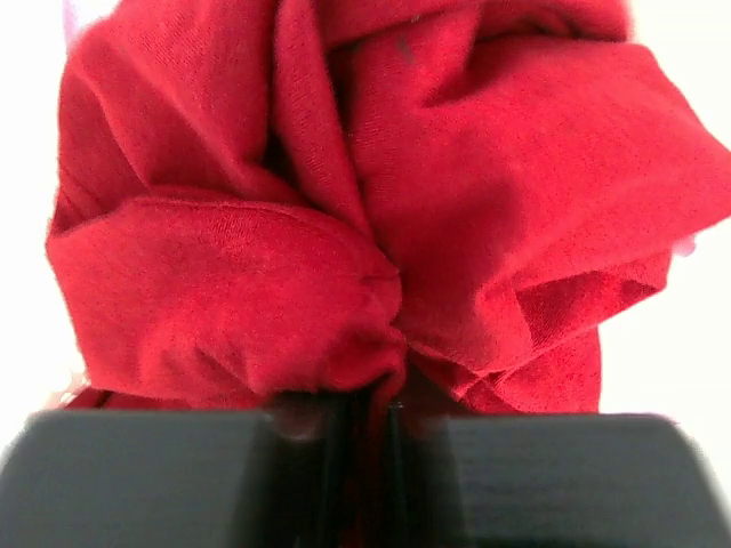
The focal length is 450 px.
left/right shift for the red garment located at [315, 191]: 11 millimeters to the left
